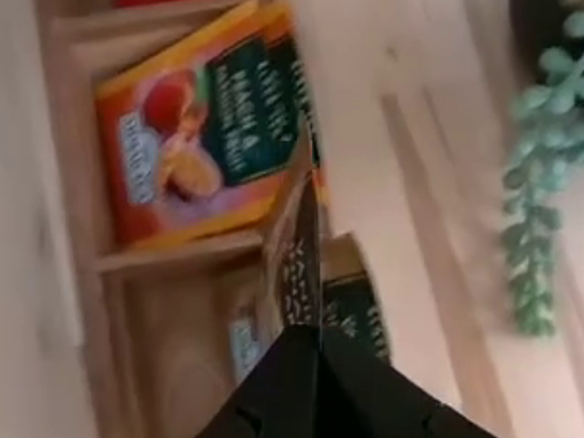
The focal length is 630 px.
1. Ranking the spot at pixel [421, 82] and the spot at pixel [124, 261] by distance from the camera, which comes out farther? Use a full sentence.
Comparing how far the spot at pixel [421, 82] and the spot at pixel [124, 261] are from the camera, the farther is the spot at pixel [421, 82].
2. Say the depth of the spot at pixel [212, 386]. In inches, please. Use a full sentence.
In this image, the depth of the spot at pixel [212, 386] is roughly 8.6 in.
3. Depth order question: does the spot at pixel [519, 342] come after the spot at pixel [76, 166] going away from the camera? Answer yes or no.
yes
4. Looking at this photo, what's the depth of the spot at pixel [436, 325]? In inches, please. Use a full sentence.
In this image, the depth of the spot at pixel [436, 325] is roughly 9.2 in.
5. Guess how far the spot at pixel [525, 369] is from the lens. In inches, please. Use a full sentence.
The z-distance from the camera to the spot at pixel [525, 369] is 9.2 in.
